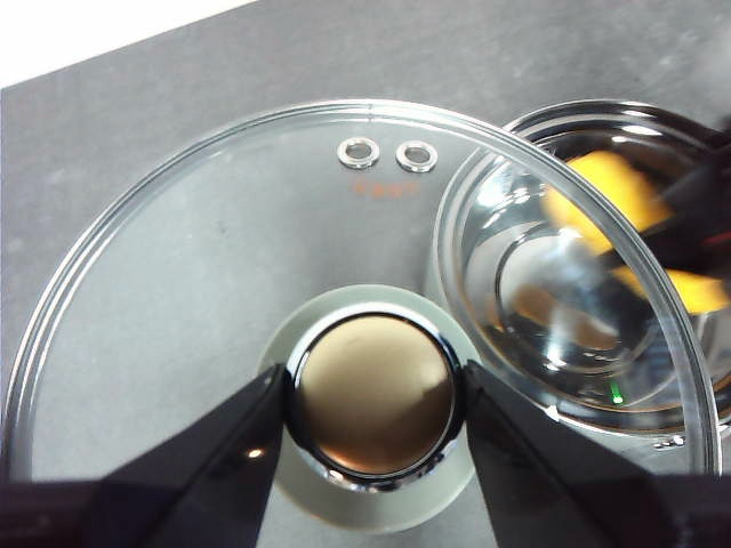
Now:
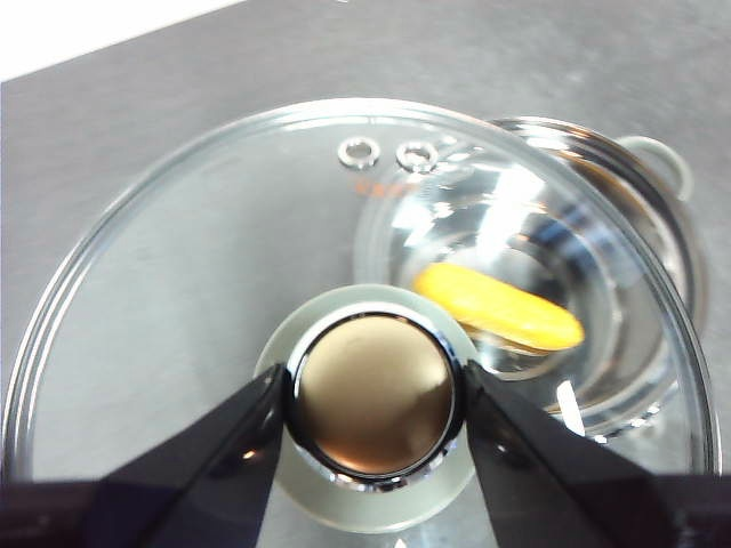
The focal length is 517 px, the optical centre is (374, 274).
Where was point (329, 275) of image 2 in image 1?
[398, 257]
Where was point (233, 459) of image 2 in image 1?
on the gripper
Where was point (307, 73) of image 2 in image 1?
[384, 55]
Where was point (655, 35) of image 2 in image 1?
out of view
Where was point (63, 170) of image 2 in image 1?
[149, 146]
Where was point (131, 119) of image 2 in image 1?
[213, 98]
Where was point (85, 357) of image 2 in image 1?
[164, 325]
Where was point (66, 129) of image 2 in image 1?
[152, 107]
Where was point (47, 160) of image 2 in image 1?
[134, 136]
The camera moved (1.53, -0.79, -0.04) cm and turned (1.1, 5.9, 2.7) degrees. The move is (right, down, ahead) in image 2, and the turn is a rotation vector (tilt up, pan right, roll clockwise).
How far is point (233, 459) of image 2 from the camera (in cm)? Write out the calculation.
Same point in image 1: it moves with the camera, so can't triangulate
Estimated depth: about 9.1 cm
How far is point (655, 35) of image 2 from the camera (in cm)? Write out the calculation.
Same point in image 1: out of view, so can't triangulate
Estimated depth: about 61.3 cm
